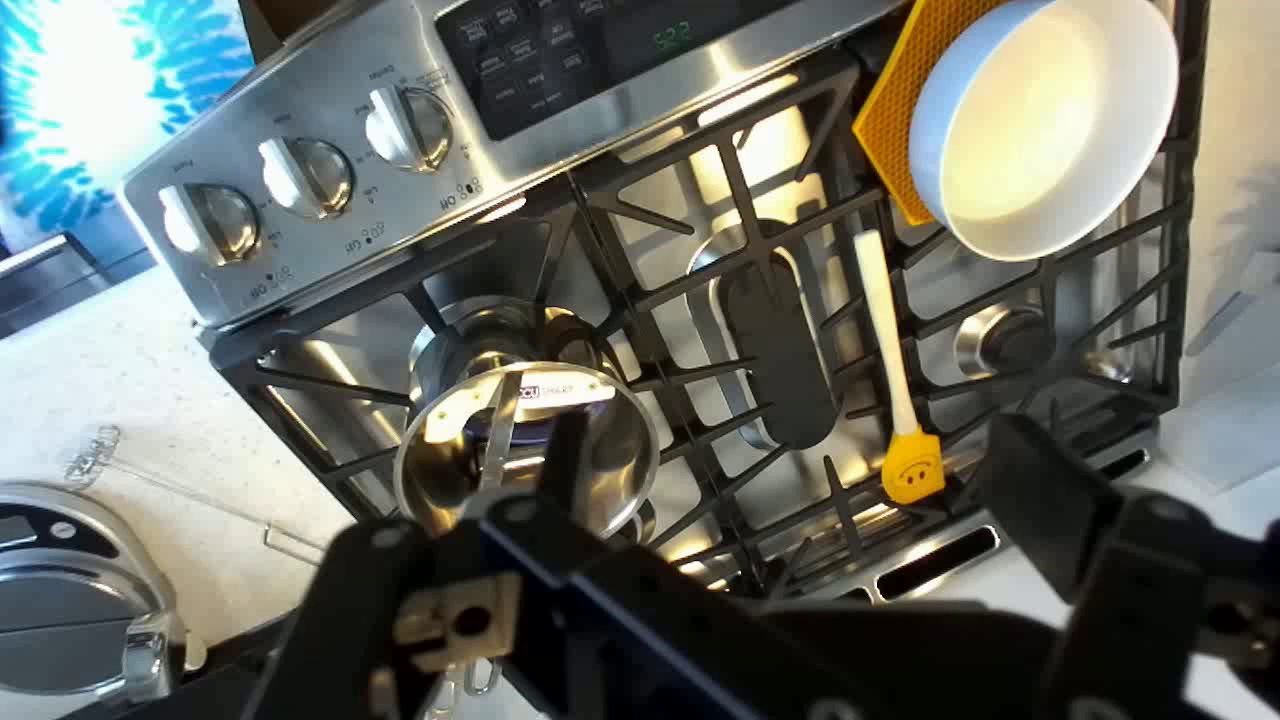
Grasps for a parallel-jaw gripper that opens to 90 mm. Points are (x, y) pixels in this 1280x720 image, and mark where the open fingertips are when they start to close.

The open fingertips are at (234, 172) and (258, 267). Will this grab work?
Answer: No

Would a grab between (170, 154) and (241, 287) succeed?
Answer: Yes

